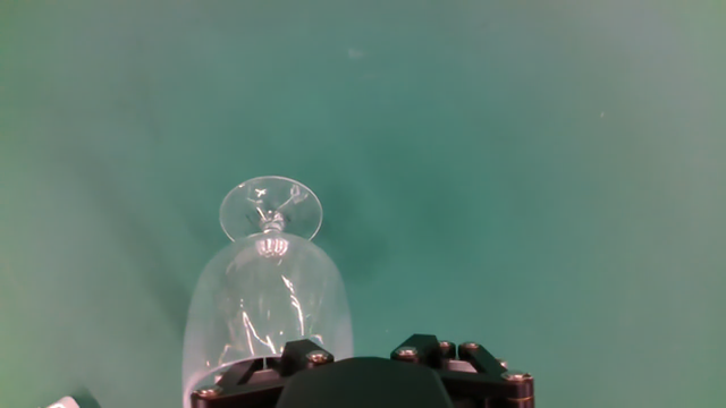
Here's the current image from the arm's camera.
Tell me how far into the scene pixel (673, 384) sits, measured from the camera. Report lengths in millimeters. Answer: Close to 405 millimeters.
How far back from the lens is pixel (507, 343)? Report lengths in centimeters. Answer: Somewhere near 39.0 centimeters.
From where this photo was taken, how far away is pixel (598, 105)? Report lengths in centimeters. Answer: 39.7 centimeters, roughly.
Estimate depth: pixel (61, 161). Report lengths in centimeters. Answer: I'd say 35.4 centimeters.
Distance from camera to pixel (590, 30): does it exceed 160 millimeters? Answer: yes
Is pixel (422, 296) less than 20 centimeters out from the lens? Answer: no
